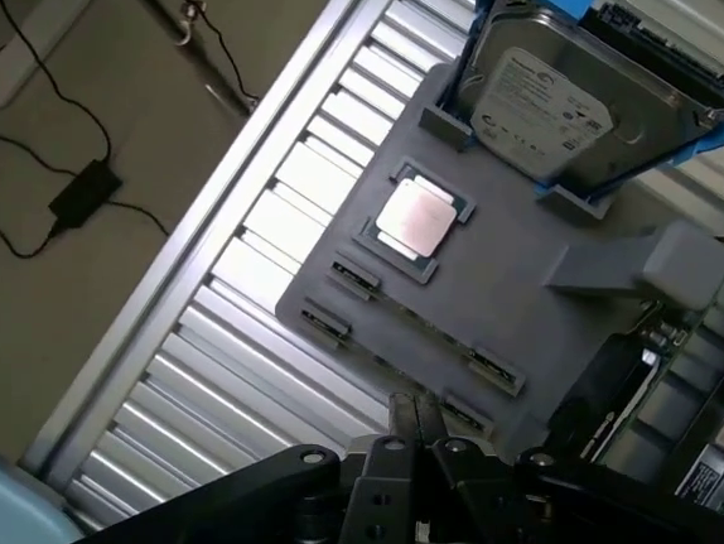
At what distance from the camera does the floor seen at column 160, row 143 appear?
It's 47.5 in away.
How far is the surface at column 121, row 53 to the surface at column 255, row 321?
About 45.9 in, straight-line.
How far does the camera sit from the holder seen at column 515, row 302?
About 12.9 in from the camera.
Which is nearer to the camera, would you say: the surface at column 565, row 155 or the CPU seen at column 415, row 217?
The surface at column 565, row 155 is nearer.
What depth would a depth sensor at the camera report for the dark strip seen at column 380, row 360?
Approximately 13.1 in.
